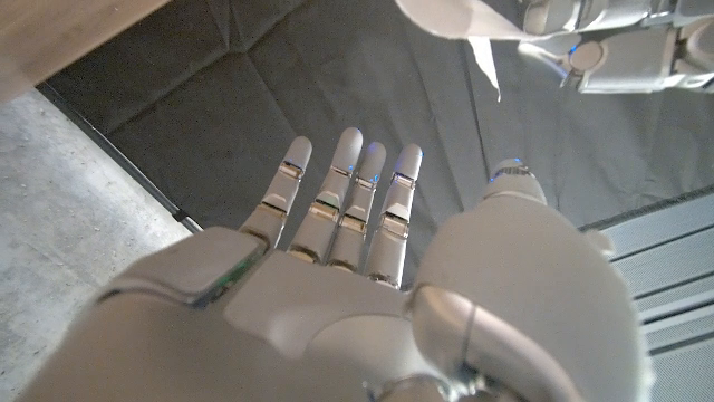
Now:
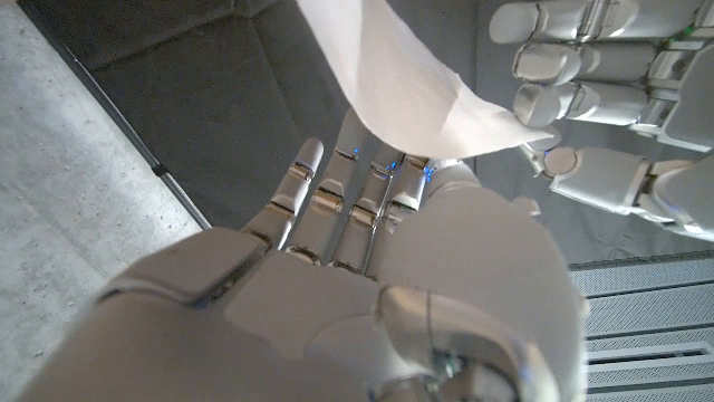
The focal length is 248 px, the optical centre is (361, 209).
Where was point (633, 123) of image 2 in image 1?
[644, 17]
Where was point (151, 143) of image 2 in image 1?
[168, 191]
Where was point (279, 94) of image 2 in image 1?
[282, 116]
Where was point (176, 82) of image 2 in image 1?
[185, 127]
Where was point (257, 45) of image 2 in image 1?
[254, 75]
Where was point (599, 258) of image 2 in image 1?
[627, 209]
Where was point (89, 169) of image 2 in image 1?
[116, 226]
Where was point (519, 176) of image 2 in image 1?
[527, 139]
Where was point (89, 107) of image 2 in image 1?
[109, 170]
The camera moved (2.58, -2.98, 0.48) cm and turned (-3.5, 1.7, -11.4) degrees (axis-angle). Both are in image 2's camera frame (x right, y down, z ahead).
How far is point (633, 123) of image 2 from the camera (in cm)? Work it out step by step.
Match in image 1: (644, 17)
Lens distortion: small, but non-square pixels can throw off triangulation
Depth ≈ 13.8 cm
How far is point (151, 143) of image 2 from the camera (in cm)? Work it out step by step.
Match in image 1: (168, 191)
Lens distortion: small
Corrected for the turn = (168, 191) rotated by (3.5, -1.7, 11.4) degrees = (163, 135)
Shift in x = 163 − 151 = 12 px
Pixels from centre = 163 − 361 = -198 px
Depth = (focal length × move right − pixels from centre × move ahead) ÷ shift = (248 × 2.58 − (-198) × 0.48) ÷ 12 = (639.84 − (-95.04)) ÷ 12 = 734.88 ÷ 12 = 61.2 cm
